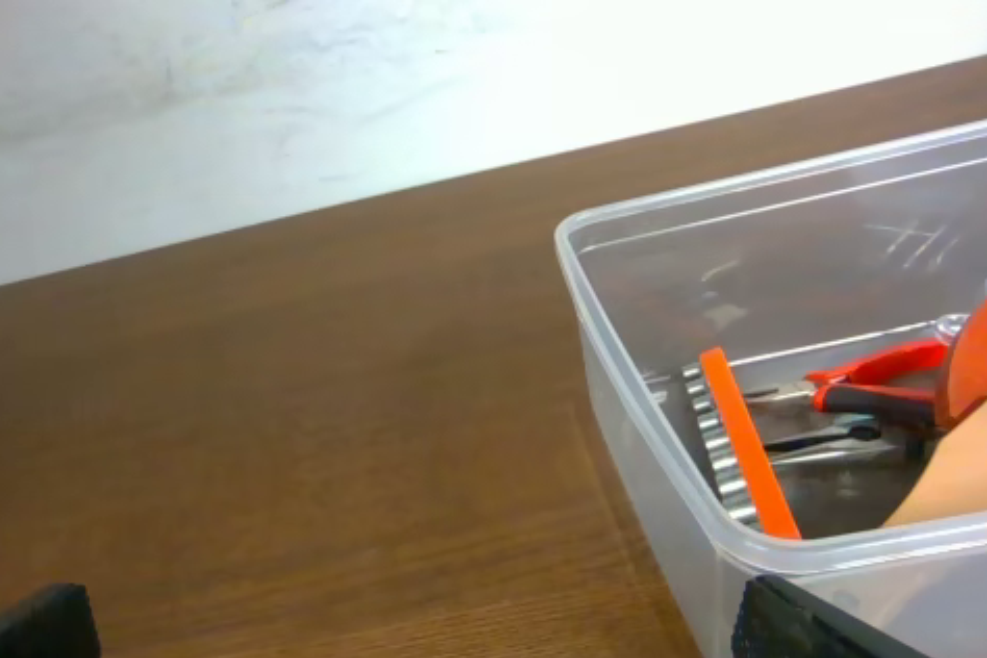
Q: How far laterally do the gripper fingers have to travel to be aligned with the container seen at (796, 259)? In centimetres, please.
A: 17.3cm right, approximately.
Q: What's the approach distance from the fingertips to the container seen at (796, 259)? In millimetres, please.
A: Estimated 230mm.
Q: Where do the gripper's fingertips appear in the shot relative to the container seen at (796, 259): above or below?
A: In the shot, the gripper's fingertips are below the container seen at (796, 259).
